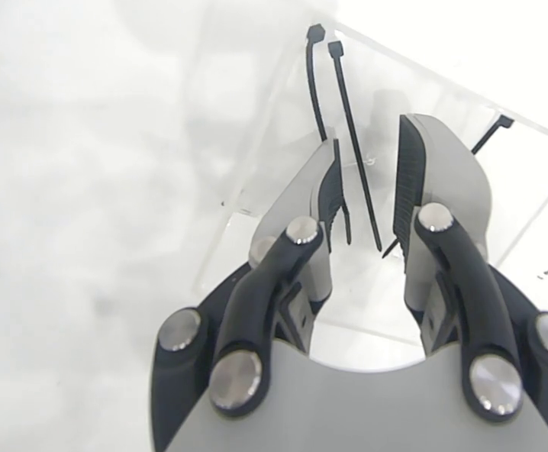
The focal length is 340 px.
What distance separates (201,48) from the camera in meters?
0.115

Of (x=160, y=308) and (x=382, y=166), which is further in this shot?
(x=160, y=308)

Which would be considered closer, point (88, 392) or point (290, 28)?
point (290, 28)

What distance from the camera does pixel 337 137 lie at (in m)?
0.128

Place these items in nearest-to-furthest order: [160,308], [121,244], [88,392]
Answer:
[121,244]
[160,308]
[88,392]

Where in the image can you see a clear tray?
[462, 92]

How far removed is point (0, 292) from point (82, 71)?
4.22 inches

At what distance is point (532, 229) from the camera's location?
14.5 centimetres

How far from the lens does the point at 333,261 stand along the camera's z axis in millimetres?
166

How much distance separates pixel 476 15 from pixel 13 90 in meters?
0.160

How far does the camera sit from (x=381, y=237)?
6.11 inches

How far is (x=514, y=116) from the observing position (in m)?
0.113

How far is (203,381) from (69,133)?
0.345ft

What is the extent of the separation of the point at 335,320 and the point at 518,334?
0.127m

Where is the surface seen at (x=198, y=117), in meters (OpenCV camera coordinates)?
(-0.027, -0.041, 0.130)

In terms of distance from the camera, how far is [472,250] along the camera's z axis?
71 millimetres

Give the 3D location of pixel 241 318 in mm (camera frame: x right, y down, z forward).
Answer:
(-5, 16, 76)

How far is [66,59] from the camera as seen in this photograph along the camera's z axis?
0.406ft
